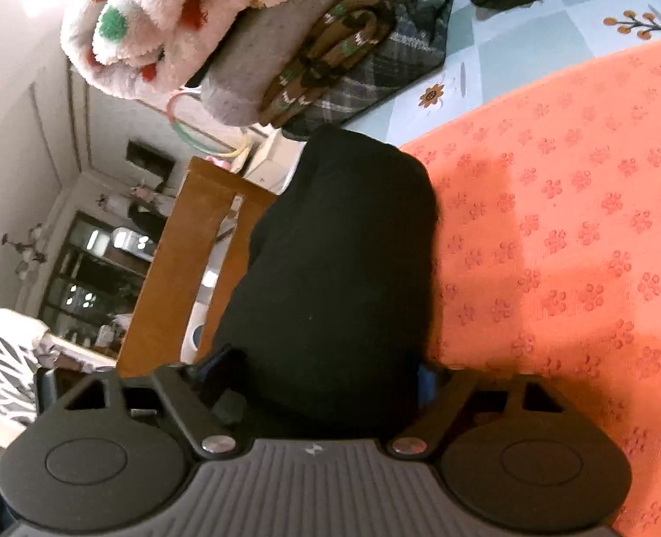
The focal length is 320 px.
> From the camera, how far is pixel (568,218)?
12.0 centimetres.
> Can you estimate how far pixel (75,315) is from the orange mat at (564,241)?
479.7 centimetres.
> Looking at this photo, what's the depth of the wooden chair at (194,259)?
51.5 centimetres.
